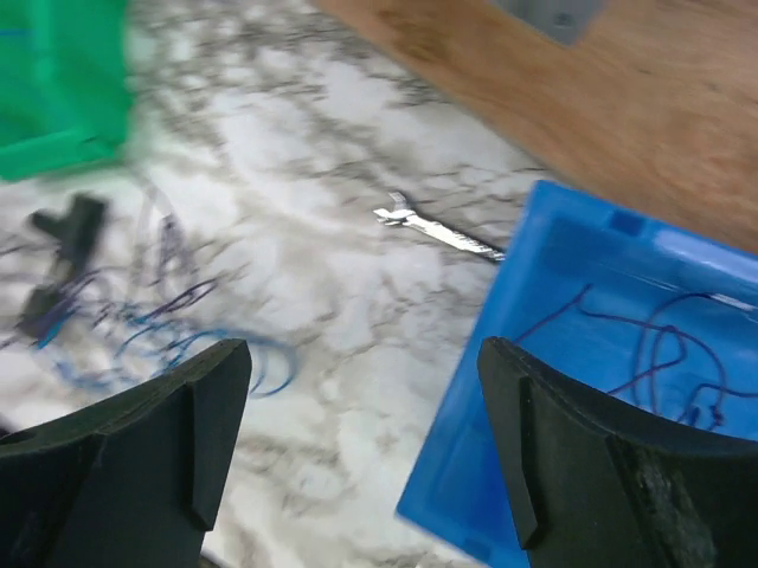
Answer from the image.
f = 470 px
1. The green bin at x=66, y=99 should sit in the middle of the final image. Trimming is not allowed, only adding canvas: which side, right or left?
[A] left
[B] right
A
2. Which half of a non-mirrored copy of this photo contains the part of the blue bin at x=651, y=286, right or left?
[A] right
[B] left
A
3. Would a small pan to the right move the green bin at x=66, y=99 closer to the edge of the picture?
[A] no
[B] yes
B
